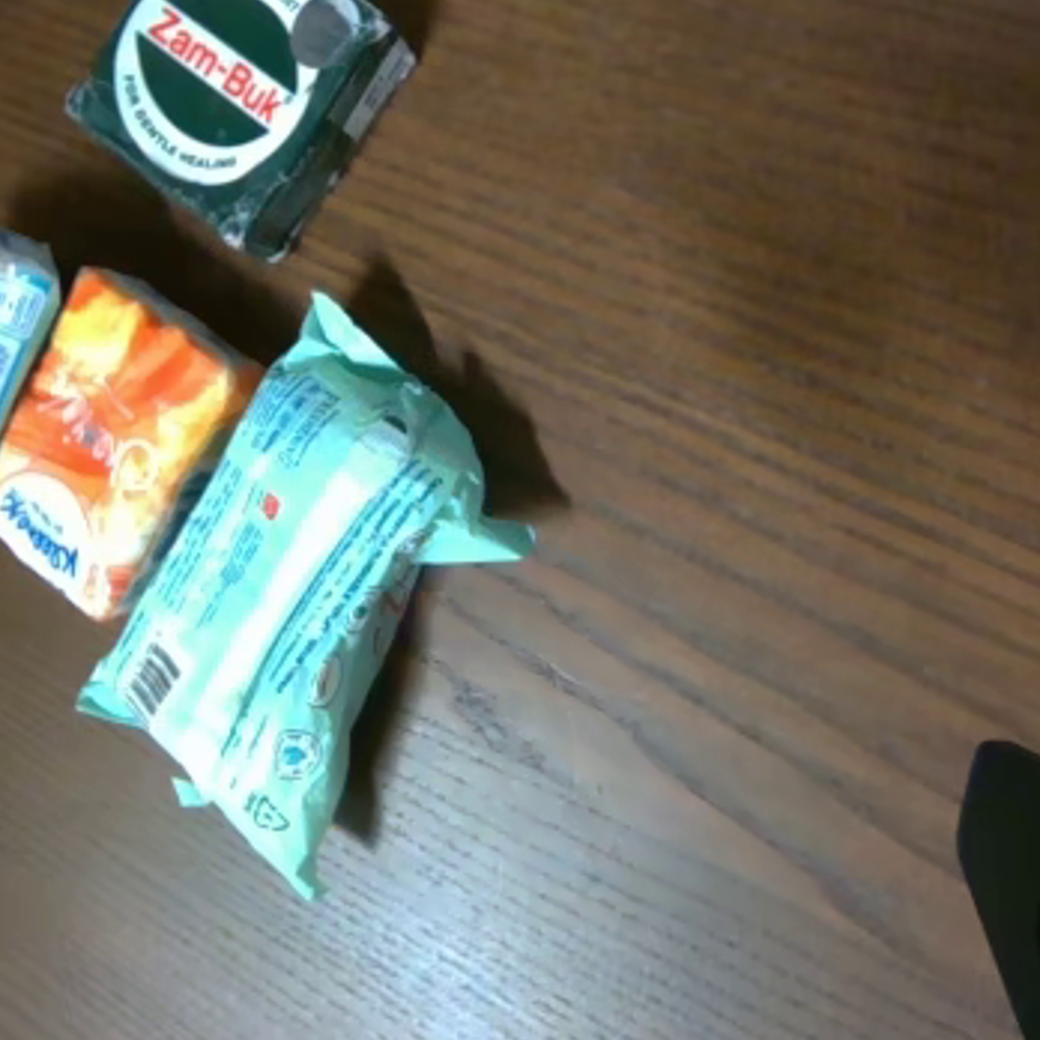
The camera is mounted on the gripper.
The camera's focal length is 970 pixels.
(1) Which direction, right or left, would a robot push the mint wipes pack at <342, 497> to get it to the packet at <135, 392>?
[A] left [B] right
Solution: [A] left
(2) To put the dark green round-labelled Zam-Buk tin at <249, 70> at the mint wipes pack at <342, 497>, which way in the frame must it move? Pick up or down.
[A] up [B] down
Solution: [B] down
(3) Tell me the move, in the camera's own directions (left/right, up/down, forward/back), that brings the packet at <135, 392> to where the dark green round-labelled Zam-Buk tin at <249, 70> is.
[A] 2.7cm right, 7.6cm down, 0.2cm back [B] 2.7cm right, 7.6cm up, 0.2cm back [C] 2.7cm left, 7.6cm down, 0.2cm back [D] 2.7cm left, 7.6cm up, 0.2cm back
Solution: [B] 2.7cm right, 7.6cm up, 0.2cm back
